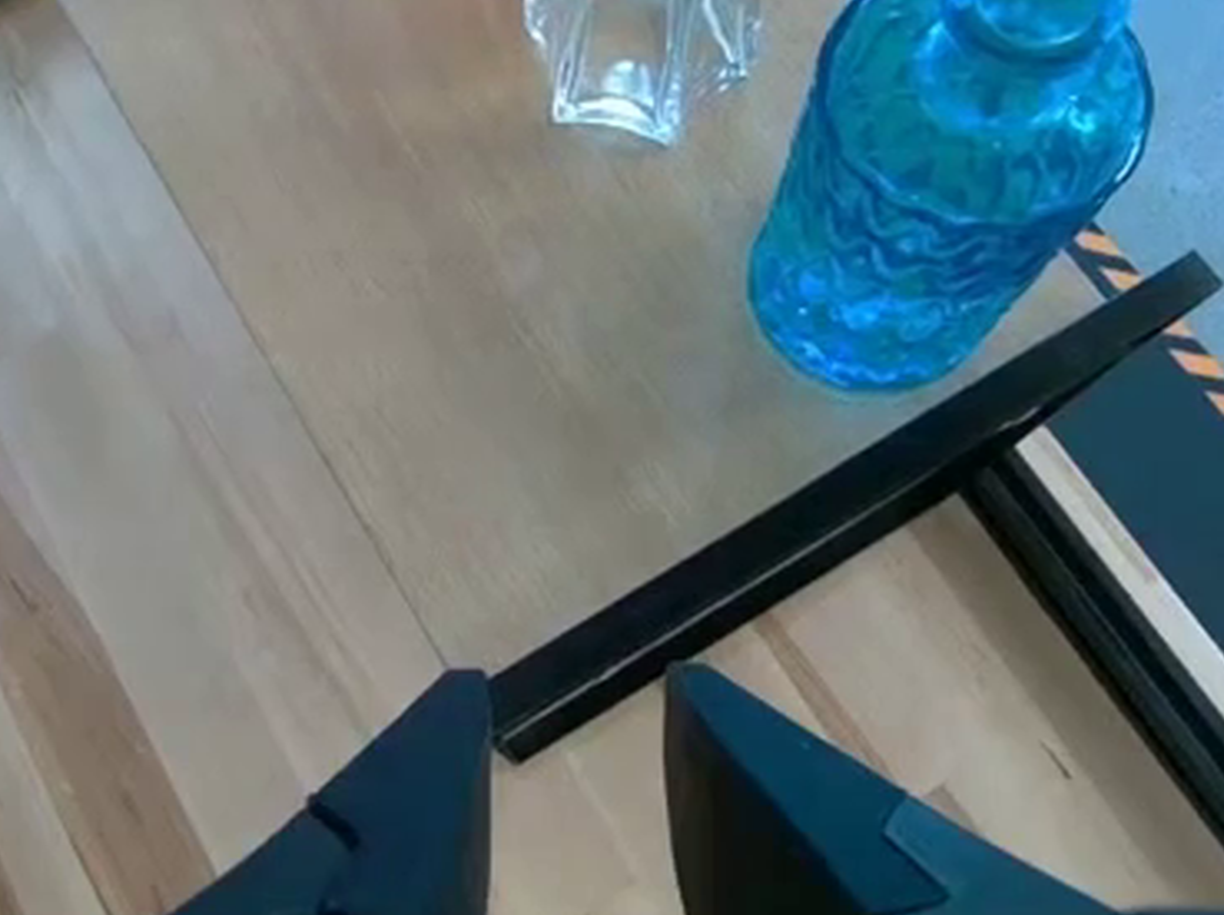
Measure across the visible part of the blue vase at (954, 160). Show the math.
Real size ≈ 6.0 cm
Edges: (825, 45), (1055, 250)
Size in the image = √((1055 - 825)² + (250 - 45)²) = 308 px
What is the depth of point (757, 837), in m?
0.078
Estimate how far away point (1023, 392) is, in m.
0.243
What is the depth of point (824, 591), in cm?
41.5
